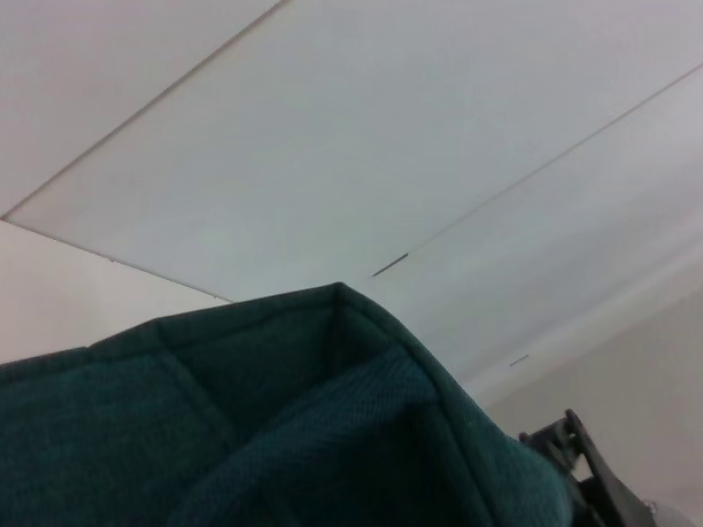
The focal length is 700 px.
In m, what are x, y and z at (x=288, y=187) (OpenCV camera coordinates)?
(-0.047, -0.057, 0.520)

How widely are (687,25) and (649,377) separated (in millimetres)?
1245

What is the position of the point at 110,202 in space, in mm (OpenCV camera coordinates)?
(-154, -39, 449)

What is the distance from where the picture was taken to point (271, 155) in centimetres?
47.7

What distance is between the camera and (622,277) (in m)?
1.20

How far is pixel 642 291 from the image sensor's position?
136.6 centimetres

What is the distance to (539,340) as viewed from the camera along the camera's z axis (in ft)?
4.44

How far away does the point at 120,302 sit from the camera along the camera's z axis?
49.3 centimetres

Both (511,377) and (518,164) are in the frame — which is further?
(511,377)

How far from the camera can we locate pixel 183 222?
1.640 ft

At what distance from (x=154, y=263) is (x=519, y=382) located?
4.220 ft

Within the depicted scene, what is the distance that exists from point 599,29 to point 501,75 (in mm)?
81

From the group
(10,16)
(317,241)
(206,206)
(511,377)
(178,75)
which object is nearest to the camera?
(10,16)

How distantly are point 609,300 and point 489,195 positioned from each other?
28.64 inches

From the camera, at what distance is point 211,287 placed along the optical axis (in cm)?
60.5

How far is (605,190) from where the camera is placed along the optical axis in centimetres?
81.2

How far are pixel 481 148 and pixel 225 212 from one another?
9.00 inches

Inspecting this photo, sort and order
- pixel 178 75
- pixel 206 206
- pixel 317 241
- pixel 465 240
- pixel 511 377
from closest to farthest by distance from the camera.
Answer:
pixel 178 75 < pixel 206 206 < pixel 317 241 < pixel 465 240 < pixel 511 377

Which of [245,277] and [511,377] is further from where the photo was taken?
[511,377]

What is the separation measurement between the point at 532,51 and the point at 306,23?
19.6cm

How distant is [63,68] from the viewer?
34.4cm

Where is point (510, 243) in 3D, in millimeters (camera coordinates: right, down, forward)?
(187, -23, 828)

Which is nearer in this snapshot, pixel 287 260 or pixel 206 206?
pixel 206 206
